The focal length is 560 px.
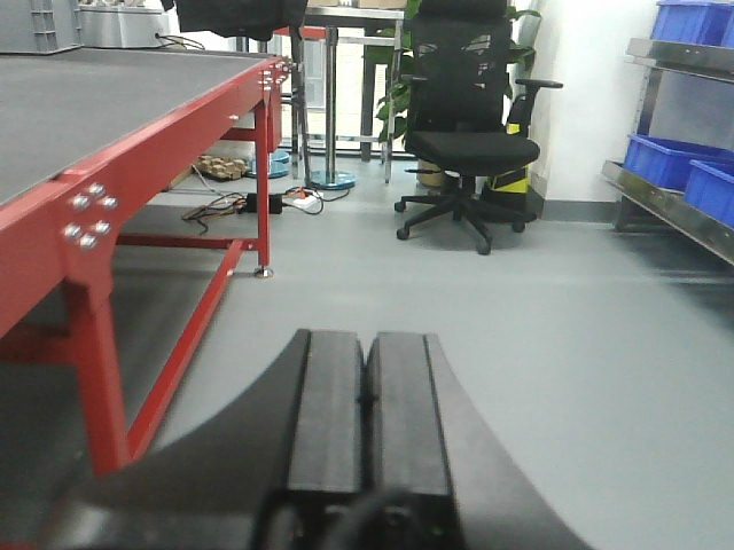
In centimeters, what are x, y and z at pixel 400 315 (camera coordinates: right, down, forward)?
(16.6, 23.8, 200.5)

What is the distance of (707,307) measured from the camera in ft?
6.96

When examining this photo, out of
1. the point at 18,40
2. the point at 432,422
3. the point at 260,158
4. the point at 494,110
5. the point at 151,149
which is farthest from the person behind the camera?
the point at 494,110

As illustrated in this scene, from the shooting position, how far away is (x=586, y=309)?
207.7cm

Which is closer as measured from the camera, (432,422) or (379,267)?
(432,422)

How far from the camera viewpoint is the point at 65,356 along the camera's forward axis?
761mm

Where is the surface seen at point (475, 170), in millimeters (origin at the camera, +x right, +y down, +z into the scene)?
(510, -330, 2391)

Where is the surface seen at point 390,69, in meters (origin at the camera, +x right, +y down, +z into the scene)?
(0.220, -1.082, 3.436)

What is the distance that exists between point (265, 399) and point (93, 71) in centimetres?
131.8

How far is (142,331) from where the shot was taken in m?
1.82

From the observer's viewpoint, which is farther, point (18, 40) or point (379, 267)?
point (379, 267)

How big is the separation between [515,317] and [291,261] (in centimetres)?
95.3

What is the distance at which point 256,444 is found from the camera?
3.02 inches

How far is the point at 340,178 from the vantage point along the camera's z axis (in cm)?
353.6

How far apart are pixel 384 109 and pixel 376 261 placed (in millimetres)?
1281

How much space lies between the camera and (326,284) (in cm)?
221.3

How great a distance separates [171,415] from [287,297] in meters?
0.71

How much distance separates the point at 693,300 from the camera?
2.17m

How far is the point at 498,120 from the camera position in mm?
2883

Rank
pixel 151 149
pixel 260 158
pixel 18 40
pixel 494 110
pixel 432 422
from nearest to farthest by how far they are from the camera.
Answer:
pixel 432 422 < pixel 151 149 < pixel 18 40 < pixel 260 158 < pixel 494 110

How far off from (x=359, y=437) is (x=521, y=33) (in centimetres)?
348.7

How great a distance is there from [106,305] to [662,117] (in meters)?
2.77
